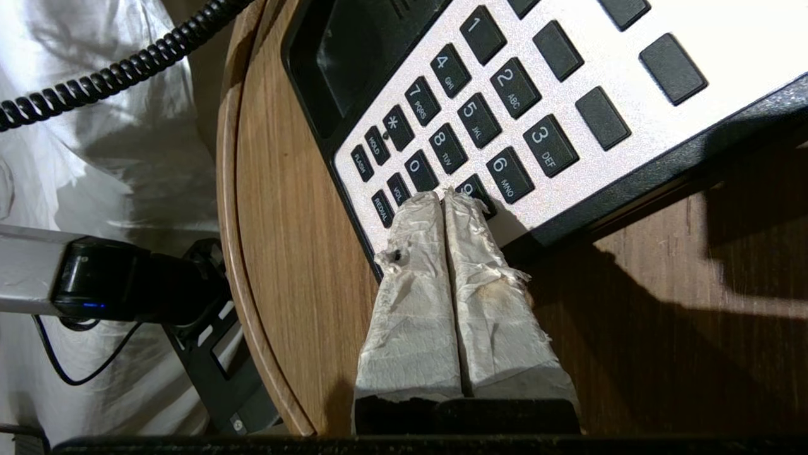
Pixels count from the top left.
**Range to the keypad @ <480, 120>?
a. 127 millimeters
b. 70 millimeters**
a. 127 millimeters

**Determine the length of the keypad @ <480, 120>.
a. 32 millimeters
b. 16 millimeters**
b. 16 millimeters

